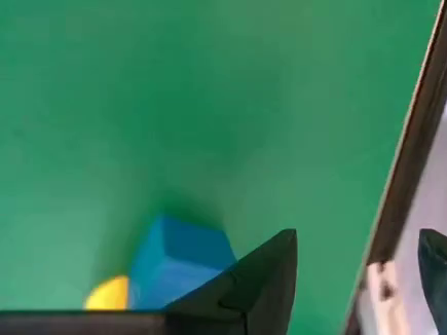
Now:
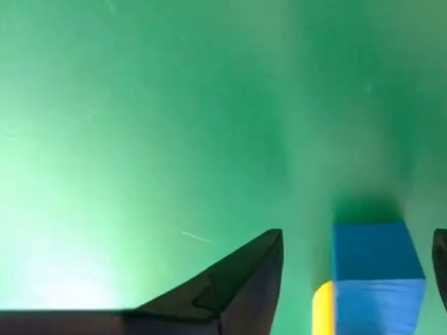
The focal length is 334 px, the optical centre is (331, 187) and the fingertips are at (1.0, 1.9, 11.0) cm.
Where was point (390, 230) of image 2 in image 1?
[209, 232]
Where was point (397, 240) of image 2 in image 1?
[216, 242]
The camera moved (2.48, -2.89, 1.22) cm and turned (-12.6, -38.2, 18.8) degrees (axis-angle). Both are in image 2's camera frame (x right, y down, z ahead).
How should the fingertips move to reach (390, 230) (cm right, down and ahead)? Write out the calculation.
Match in image 1: (209, 232)
Lens distortion: small
Corrected for the turn = (209, 232) rotated by (12.6, 38.2, -18.8) degrees = (446, 156)
Disparity in y = 156 − 230 = -74 px
Pixels from centre = 156 − 187 = -31 px
Depth = (focal length × move down − pixels from centre × move ahead) ÷ disparity = (334 × (-2.89) − (-31) × 1.22) ÷ (-74) = (-965.26 − (-37.82)) ÷ (-74) = -927.44 ÷ (-74) = 12.5 cm
Right of the camera = (x − centre x) × depth ÷ focal length = (390 − 331) × 12.5 ÷ 334 = 2.2 cm
Down from the camera = (y − centre y) × depth ÷ focal length = (230 − 187) × 12.5 ÷ 334 = 1.6 cm
Offset = (right, down, depth) − fingertips = (2.2, 1.6, 12.5) − (1.0, 1.9, 11.0) = (1.2, -0.3, 1.5) cm
Between the fingers? no
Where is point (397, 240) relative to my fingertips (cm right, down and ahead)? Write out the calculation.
Match in image 1: (216, 242)
Lens distortion: small
Corrected for the turn = (216, 242) rotated by (12.6, 38.2, -18.8) degrees = (456, 163)
Disparity in y = 163 − 240 = -77 px
Pixels from centre = 163 − 187 = -24 px
Depth = (focal length × move down − pixels from centre × move ahead) ÷ disparity = (334 × (-2.89) − (-24) × 1.22) ÷ (-77) = (-965.26 − (-29.28)) ÷ (-77) = -935.98 ÷ (-77) = 12.2 cm
Right of the camera = (x − centre x) × depth ÷ focal length = (397 − 331) × 12.2 ÷ 334 = 2.4 cm
Down from the camera = (y − centre y) × depth ÷ focal length = (240 − 187) × 12.2 ÷ 334 = 1.9 cm
Offset = (right, down, depth) − fingertips = (2.4, 1.9, 12.2) − (1.0, 1.9, 11.0) = (1.4, 0.0, 1.2) cm
Between the fingers? maybe
